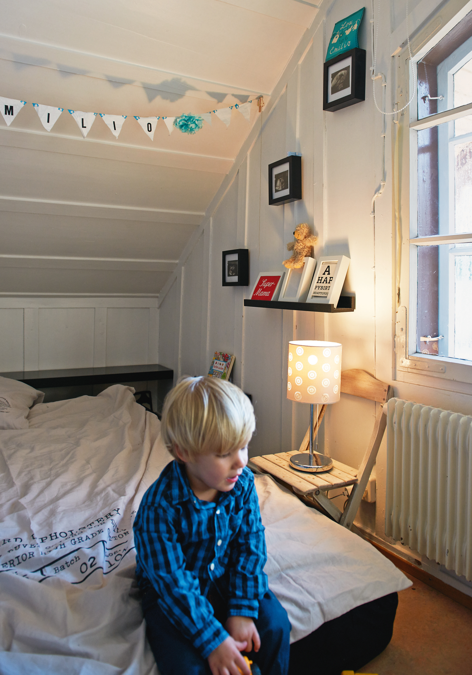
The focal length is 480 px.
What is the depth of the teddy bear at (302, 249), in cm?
227.5
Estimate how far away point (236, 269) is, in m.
2.84
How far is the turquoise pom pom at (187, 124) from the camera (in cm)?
251.6
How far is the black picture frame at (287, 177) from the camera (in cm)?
239.5
